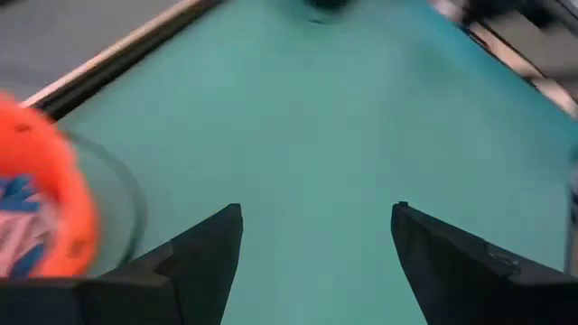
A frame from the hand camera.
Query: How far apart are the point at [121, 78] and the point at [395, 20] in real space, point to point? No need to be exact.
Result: About 0.49 m, straight-line.
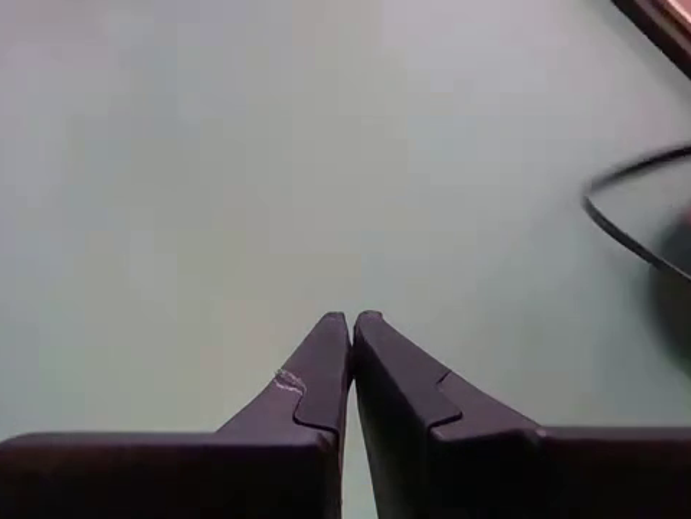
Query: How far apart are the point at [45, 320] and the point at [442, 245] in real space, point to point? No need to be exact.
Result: About 0.33 m, straight-line.
